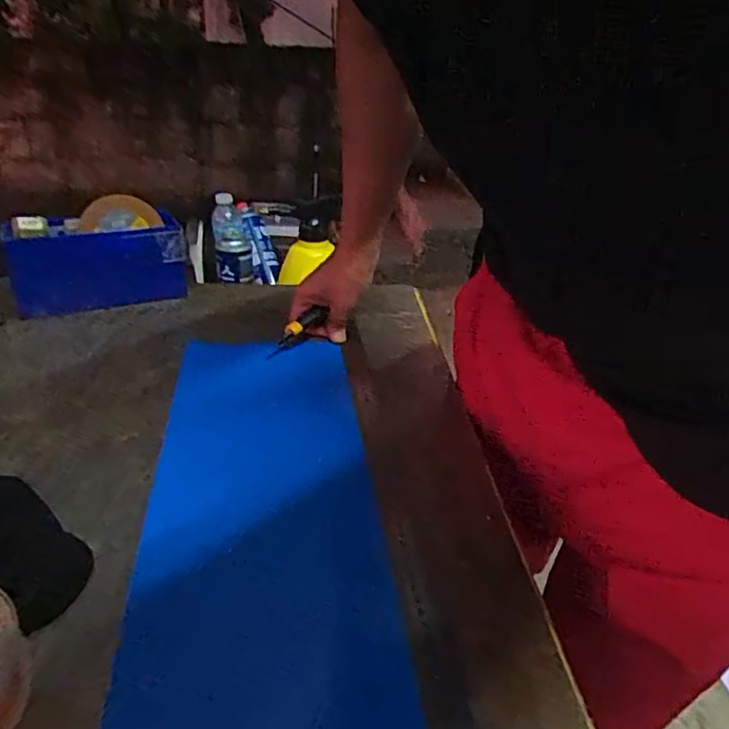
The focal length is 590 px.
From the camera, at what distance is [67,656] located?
351 millimetres

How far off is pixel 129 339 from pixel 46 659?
395mm

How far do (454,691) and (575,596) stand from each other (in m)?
0.18

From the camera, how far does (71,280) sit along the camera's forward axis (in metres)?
0.75

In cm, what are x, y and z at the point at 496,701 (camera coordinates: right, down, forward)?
(7.8, 19.8, 34.9)

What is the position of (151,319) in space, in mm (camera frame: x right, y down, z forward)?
(-265, -57, 736)

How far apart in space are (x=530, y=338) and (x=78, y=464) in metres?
0.40

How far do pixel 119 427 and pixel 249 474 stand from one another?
13.0 cm

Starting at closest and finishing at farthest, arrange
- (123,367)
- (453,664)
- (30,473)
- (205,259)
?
(453,664), (30,473), (123,367), (205,259)

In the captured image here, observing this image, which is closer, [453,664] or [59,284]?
[453,664]

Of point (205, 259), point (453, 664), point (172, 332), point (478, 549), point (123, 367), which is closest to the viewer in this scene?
point (453, 664)

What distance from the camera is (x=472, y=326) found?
591 mm

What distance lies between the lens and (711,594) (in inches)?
17.76

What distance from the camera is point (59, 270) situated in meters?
0.73

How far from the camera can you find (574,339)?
18.64 inches

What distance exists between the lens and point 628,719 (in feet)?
1.64

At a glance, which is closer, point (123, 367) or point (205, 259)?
point (123, 367)

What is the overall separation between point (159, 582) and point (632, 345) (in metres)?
0.39

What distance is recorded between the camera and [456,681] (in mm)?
356

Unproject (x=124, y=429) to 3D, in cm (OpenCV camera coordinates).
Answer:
(-22.6, 6.1, 55.6)

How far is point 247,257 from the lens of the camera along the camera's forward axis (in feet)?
3.54

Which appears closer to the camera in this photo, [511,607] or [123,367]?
[511,607]

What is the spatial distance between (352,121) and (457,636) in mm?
449
